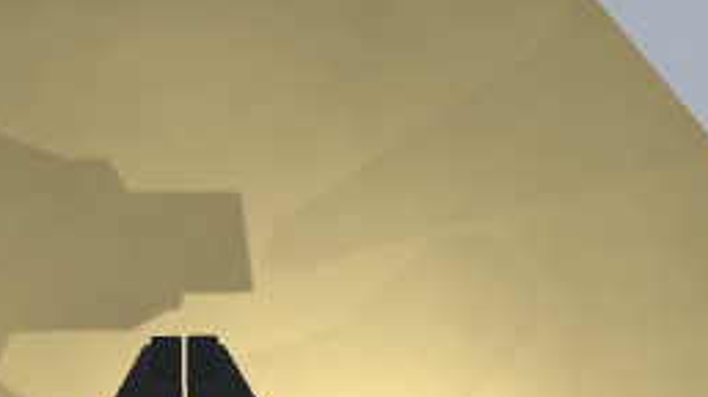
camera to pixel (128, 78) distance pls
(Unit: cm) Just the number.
16.8
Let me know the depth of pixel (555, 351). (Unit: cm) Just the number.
18.4
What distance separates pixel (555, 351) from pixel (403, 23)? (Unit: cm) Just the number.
8.8
